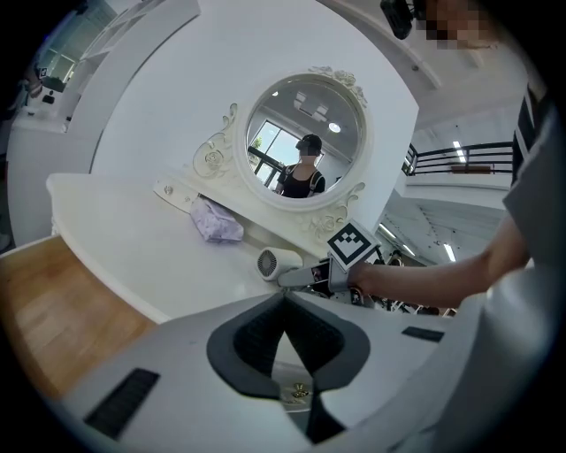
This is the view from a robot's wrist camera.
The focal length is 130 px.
what is distance between point x=350, y=268 and point x=185, y=179
(A) 579mm (B) 1004mm (C) 1740mm (D) 3017mm
A
Camera distance of point x=259, y=155?
(A) 468mm (B) 989mm
A
For this image, determine the depth of point x=393, y=183.
(A) 551mm (B) 871mm
A
How far away from the viewer does point x=336, y=178 sit?
(A) 238mm (B) 163mm (C) 505mm (D) 346mm
C
Distance of point x=350, y=268 from camera < 90mm?
(A) Yes (B) No
B
What depth does the camera see point x=157, y=211 at?
(A) 277mm (B) 469mm (C) 794mm
A
Straight-line distance, point x=190, y=155 to point x=393, y=183?
(A) 927mm (B) 436mm (C) 1973mm (D) 4197mm
A
How much distance separates the camera from point x=185, y=179?
(A) 427mm (B) 894mm (C) 203mm (D) 1876mm
A
